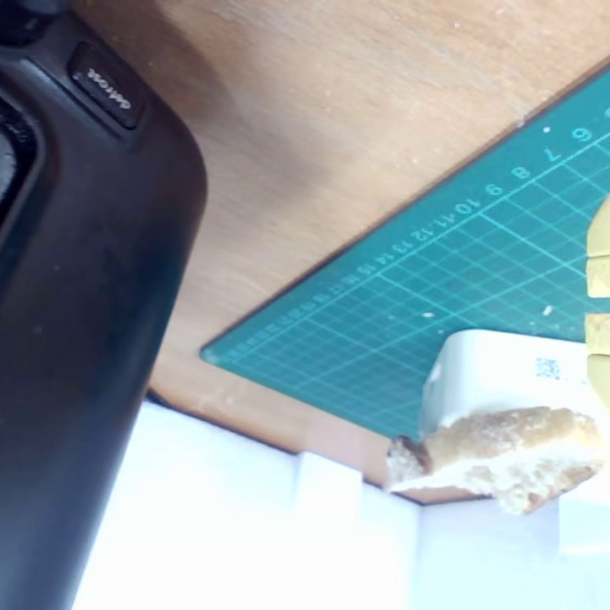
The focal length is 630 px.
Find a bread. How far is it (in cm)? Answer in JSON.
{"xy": [519, 454], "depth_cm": 32.0}
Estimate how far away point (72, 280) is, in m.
0.193
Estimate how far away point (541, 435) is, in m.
0.313
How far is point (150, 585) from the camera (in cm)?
55.2
